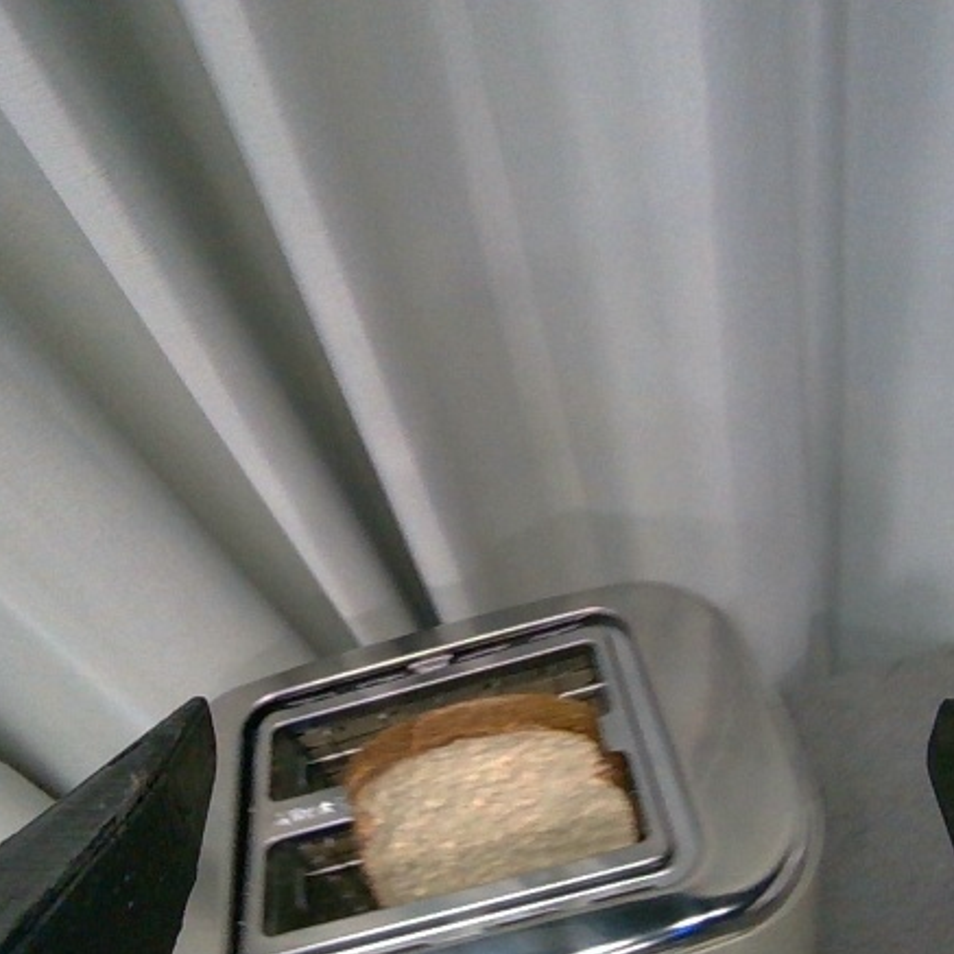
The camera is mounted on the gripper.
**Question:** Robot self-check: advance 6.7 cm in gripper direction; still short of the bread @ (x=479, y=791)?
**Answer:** yes

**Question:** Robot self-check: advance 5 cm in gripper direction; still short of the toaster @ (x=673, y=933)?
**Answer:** yes

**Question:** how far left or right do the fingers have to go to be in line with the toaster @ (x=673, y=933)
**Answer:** 5.1 cm to the right

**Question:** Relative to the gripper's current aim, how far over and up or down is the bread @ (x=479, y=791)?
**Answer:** 1.0 cm to the left, 15.8 cm down

